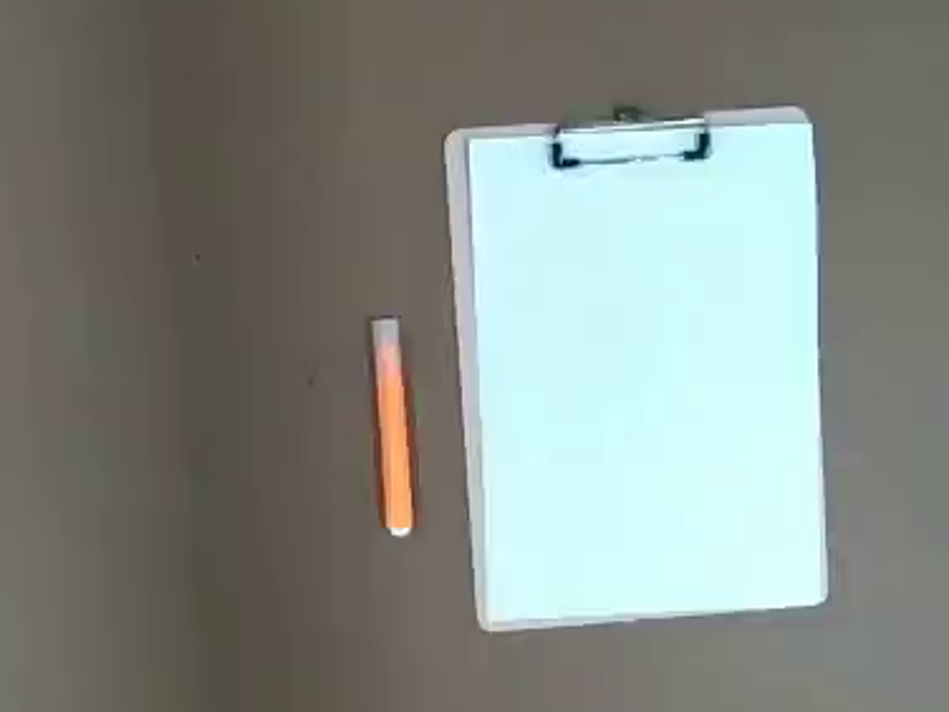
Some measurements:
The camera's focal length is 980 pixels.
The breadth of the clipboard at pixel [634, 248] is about 22 centimetres.
